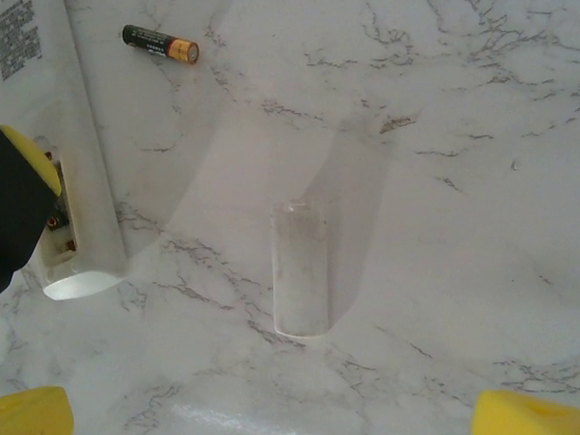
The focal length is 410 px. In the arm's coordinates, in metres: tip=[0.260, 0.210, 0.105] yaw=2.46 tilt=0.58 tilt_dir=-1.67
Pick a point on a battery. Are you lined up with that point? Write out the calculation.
Battery: at (159, 44)
Going straight down, the gripper lands at: (344, 342)
Gap right in the picture ≈ -0.088 m
Gap up in the picture ≈ 0.145 m
Picture right, in the arm's axes = (cos(yaw), sin(yaw)) = (cos(2.46), sin(2.46)) = (-0.777, 0.630)
Picture up, in the arm's axes = (-sin(yaw), cos(yaw)) = (-0.630, -0.777)
Move = gap right · picture right + gap up · picture up = -0.088 · (-0.777, 0.630) + 0.145 · (-0.630, -0.777) = (-0.023, -0.168) m
Goal = tip + move = (0.260, 0.210) + (-0.023, -0.168) = (0.237, 0.042) m
Distance to move = √((-0.023)² + (-0.168)²) = 0.170 m
Lined up (within 0.02 m)? 0.170 ≥ 0.02, so no
